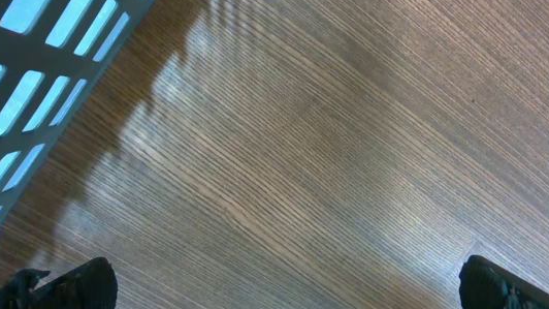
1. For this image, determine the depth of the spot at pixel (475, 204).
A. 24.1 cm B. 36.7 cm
A
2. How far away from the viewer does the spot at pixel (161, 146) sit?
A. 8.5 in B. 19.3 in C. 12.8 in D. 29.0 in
A
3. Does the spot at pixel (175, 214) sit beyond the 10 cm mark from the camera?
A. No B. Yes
B
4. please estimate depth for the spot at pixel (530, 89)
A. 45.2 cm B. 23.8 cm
B
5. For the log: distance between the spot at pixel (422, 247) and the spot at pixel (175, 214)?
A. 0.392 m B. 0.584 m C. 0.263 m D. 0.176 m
D
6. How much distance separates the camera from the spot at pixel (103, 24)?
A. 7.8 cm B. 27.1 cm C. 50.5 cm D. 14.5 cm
D
